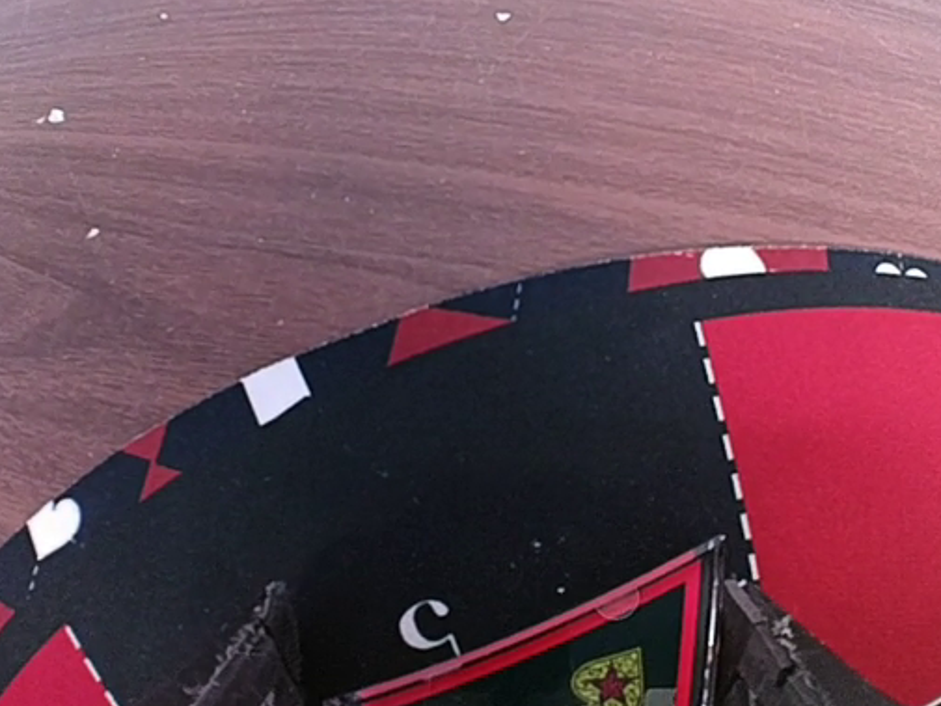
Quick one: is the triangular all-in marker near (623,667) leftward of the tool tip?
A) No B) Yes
A

